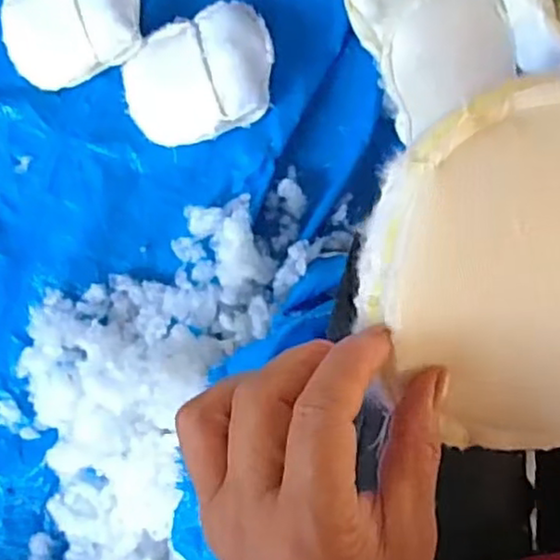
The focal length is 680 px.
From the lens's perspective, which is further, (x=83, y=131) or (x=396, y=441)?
(x=83, y=131)

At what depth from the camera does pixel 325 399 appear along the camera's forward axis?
0.679 ft

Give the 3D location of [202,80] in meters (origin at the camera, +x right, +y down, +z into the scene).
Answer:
(-0.089, -0.229, 0.805)

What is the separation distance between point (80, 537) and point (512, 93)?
0.692 m

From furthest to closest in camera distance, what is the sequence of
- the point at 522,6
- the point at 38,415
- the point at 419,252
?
the point at 38,415 > the point at 522,6 > the point at 419,252

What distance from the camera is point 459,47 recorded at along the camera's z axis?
739 mm

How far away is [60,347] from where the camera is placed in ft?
2.595

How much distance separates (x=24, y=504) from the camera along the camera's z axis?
819 mm

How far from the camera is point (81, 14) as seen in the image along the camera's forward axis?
817 mm

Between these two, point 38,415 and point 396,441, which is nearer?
point 396,441

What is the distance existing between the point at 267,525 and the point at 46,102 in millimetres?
771

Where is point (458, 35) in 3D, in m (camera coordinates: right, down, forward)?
(0.189, -0.257, 0.735)

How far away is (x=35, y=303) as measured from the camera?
83.8 cm

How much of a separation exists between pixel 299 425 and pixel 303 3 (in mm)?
742

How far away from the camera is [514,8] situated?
2.347 ft

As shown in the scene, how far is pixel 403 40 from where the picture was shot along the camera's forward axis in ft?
2.411

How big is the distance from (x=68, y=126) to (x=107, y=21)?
13.5 cm

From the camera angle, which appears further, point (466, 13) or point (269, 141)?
point (269, 141)

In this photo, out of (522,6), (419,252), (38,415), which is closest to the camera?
(419,252)

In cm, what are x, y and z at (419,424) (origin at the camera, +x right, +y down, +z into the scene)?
(4.8, 5.0, 23.0)

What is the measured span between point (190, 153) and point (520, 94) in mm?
655

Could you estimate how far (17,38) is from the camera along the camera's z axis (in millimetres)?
856

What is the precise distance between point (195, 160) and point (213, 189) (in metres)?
0.042
